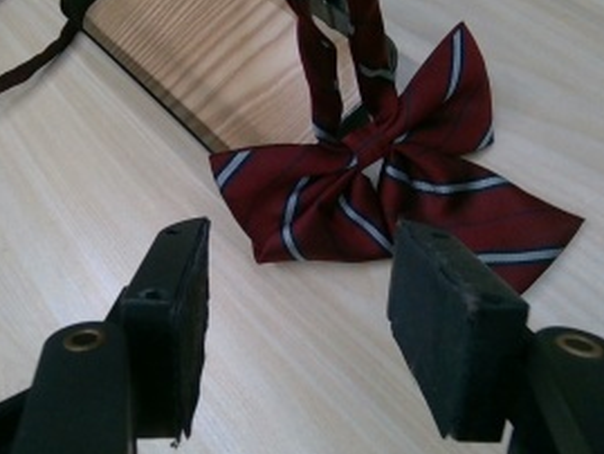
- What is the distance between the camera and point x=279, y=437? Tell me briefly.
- 220 mm.
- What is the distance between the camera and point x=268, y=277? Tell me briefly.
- 243 mm.
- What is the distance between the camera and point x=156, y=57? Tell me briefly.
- 284 mm.
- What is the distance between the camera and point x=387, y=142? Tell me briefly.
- 216 mm.
